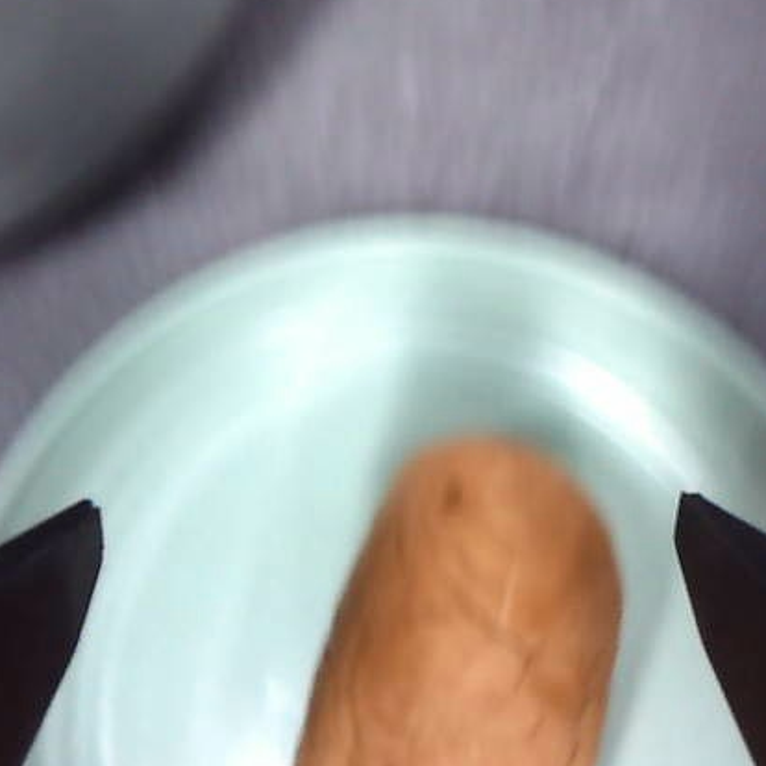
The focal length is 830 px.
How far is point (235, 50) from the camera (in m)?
0.251
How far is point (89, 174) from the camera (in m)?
0.213
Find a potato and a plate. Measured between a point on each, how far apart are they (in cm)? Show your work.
Potato: pixel (470, 652), depth: about 13.6 cm
Plate: pixel (235, 428), depth: about 20.8 cm
Gap in the image plane: about 5.8 cm
Depth gap = 20.8 - 13.6 = 7.2 cm
Total distance = sqrt(gap in the image plane^2 + depth gap^2) = sqrt(5.8^2 + 7.2^2) = 9.2 cm
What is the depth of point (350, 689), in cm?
14.2
